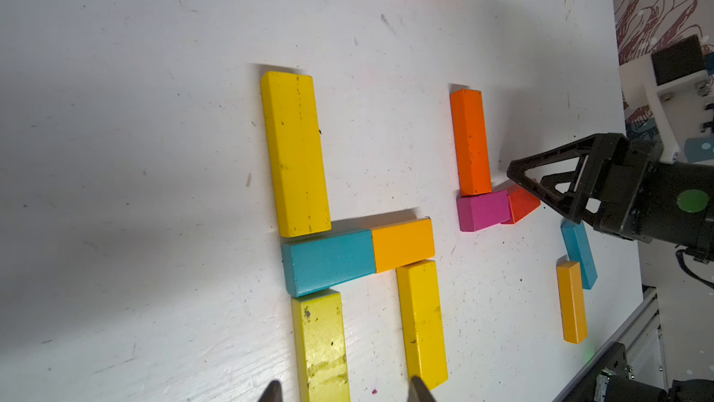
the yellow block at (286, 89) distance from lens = 17.7 cm
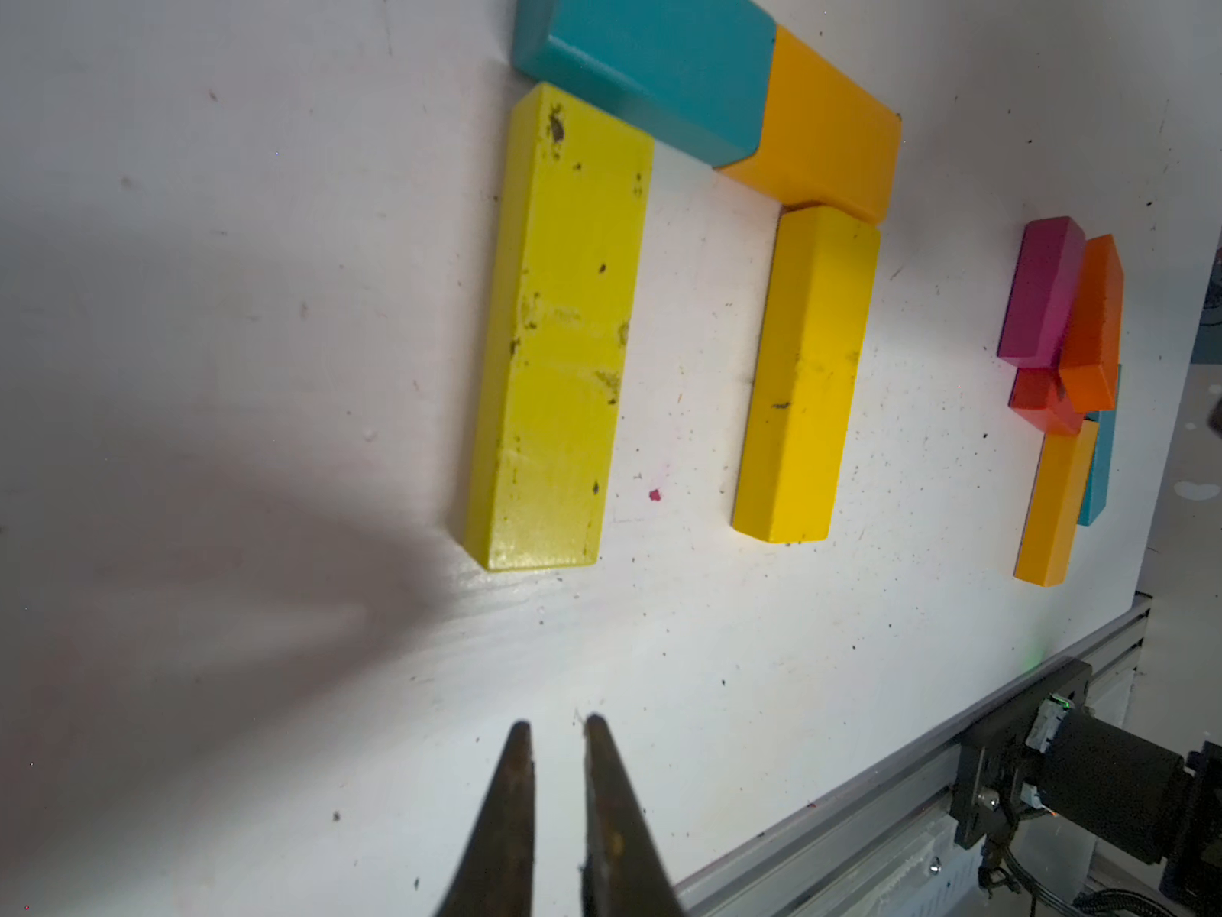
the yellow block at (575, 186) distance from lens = 10.1 cm
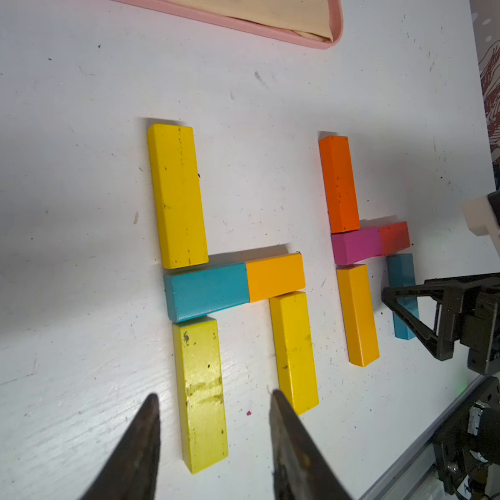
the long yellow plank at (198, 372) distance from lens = 18.8 cm
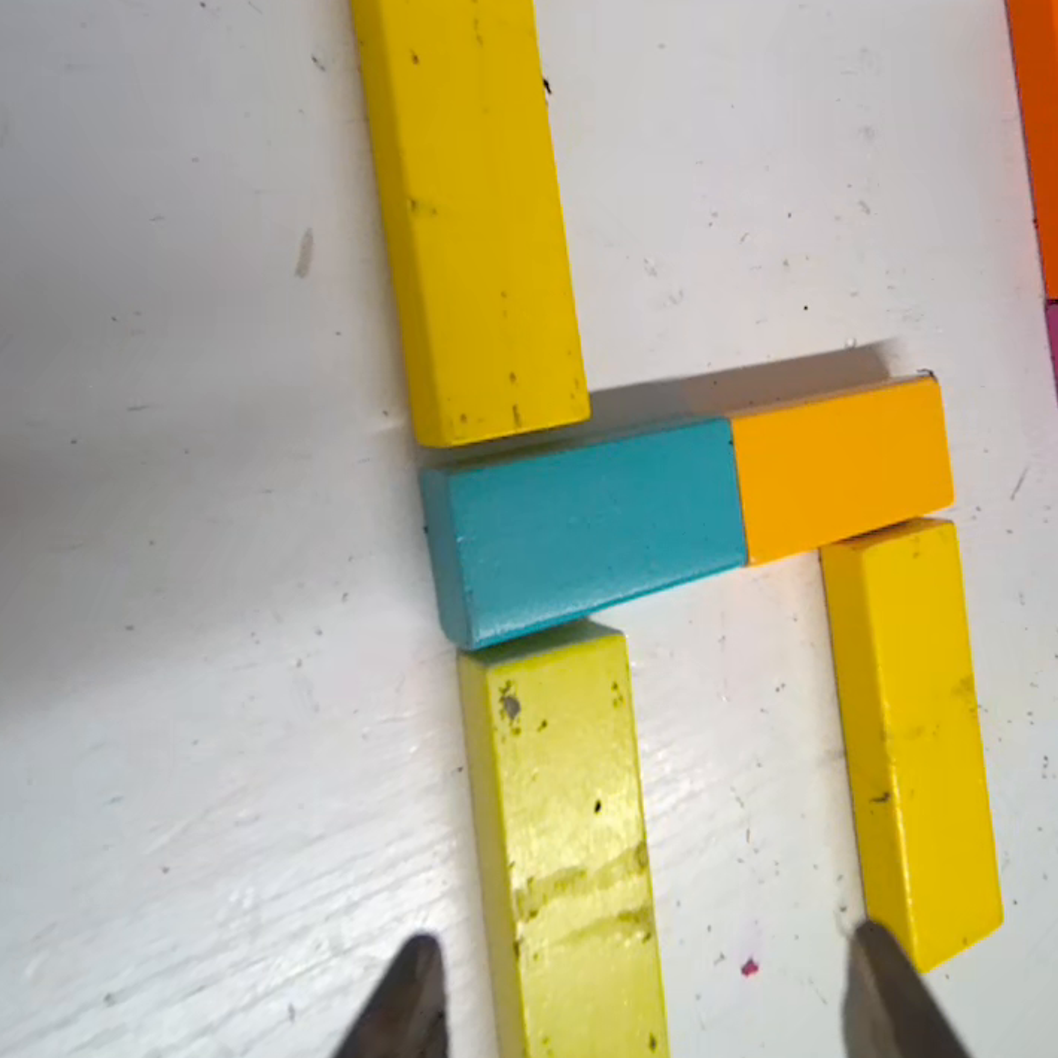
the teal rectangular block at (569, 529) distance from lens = 18.1 cm
